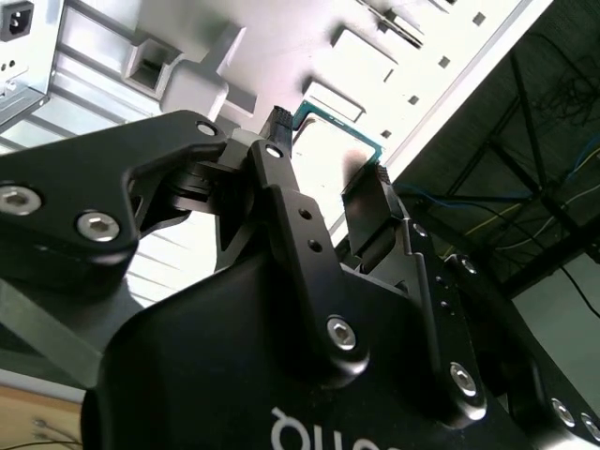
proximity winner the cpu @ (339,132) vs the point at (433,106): cpu @ (339,132)
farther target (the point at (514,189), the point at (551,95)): point at (514,189)
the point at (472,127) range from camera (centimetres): 121.9
